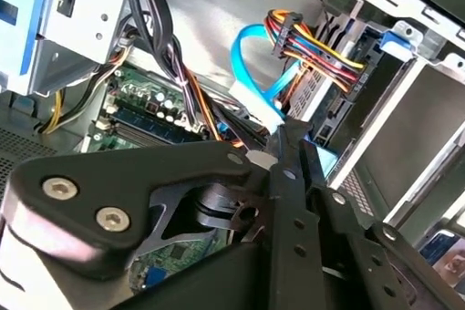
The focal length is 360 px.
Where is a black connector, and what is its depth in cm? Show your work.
Pixel: (294, 18)
Opposite edges: (275, 55), (296, 12)
Apparent size = sqrt((296 - 275)^2 + (55 - 12)^2) = 48 px
Physical size: about 2.4 cm
Distance from the camera = focal length * physical size / apparent size = 360 * 2.4 / 48 = 18.0 cm
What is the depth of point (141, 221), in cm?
7.4
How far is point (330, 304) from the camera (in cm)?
8.3
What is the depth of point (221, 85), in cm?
35.8
